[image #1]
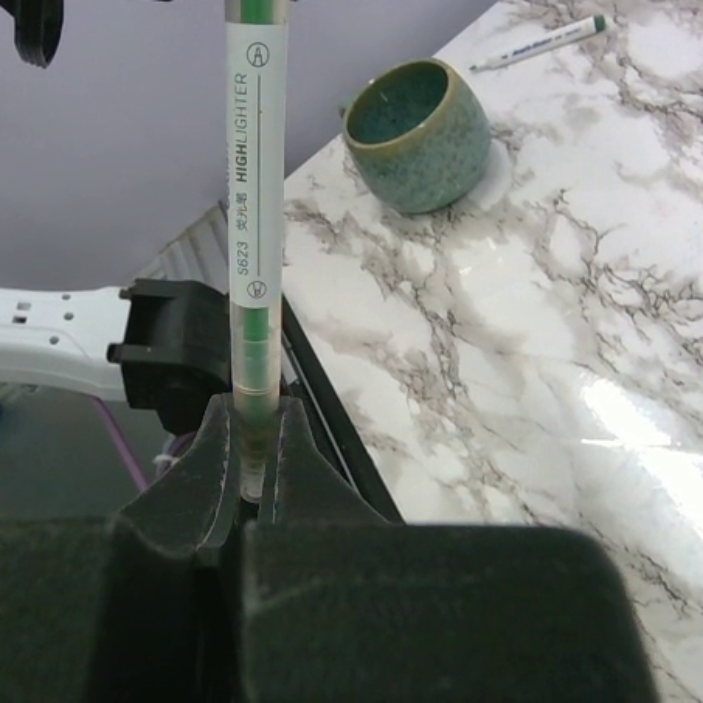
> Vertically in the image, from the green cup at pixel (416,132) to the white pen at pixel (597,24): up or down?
Up.
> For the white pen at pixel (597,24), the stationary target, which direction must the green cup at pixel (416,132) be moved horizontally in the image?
Right.
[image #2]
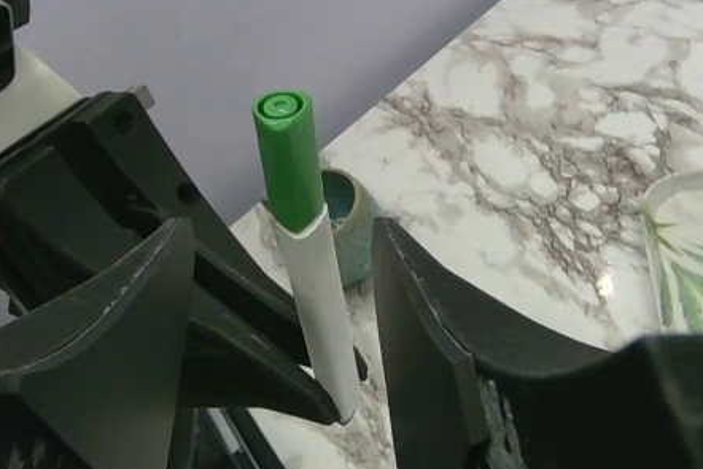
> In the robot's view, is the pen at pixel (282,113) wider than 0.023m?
Nope.
